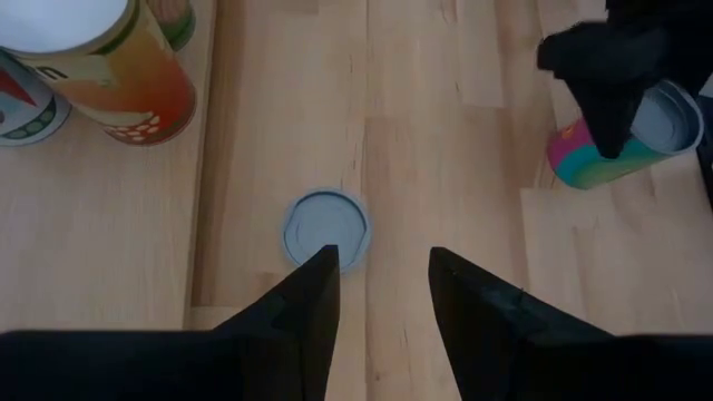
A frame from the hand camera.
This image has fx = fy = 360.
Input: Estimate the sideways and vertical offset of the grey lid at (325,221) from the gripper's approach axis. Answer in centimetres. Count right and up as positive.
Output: (-3.4, -4.4)
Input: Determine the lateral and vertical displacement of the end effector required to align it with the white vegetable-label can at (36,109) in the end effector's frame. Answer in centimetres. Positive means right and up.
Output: (-20.3, 3.5)
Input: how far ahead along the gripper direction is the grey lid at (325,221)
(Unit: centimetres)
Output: 14.2
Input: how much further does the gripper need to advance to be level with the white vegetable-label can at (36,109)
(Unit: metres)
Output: 0.122
